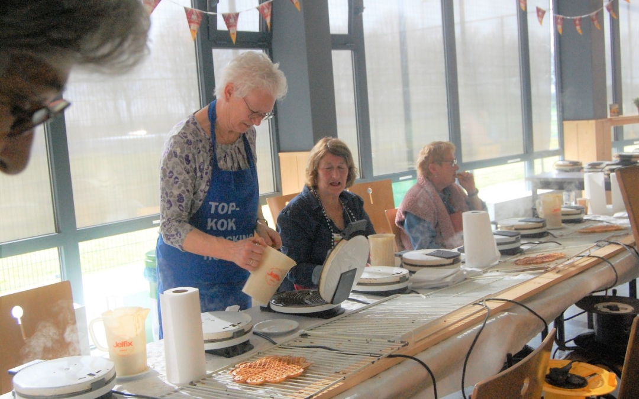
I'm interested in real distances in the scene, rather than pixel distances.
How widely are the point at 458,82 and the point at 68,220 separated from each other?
13.5ft

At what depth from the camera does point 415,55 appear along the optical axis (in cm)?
572

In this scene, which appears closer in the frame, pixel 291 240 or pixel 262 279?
pixel 262 279

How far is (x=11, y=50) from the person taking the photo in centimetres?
42

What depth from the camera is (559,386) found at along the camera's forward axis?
1.87 meters

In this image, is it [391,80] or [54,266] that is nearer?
[54,266]

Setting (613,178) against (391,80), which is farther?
(391,80)

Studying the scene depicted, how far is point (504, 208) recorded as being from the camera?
3.66 m

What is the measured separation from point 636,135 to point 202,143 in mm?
8455

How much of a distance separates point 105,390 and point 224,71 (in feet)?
3.71

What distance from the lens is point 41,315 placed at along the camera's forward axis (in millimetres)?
1848

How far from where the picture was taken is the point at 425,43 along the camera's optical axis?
581 cm

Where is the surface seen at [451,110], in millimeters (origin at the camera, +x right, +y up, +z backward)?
(1293, 872, -6066)

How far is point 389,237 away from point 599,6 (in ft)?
21.8

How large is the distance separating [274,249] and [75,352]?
76cm

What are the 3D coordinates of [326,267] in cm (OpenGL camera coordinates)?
(2, -18, -166)

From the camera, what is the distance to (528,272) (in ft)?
7.02

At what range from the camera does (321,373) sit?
1.30m

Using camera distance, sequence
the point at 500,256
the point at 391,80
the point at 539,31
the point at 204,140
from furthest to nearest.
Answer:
the point at 539,31 > the point at 391,80 > the point at 500,256 > the point at 204,140

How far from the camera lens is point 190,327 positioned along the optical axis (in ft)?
4.17

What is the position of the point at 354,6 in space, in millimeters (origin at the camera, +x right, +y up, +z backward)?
(289, 1586, -5062)

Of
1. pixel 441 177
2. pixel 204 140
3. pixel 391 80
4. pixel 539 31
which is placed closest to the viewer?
pixel 204 140

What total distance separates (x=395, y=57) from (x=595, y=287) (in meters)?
3.72
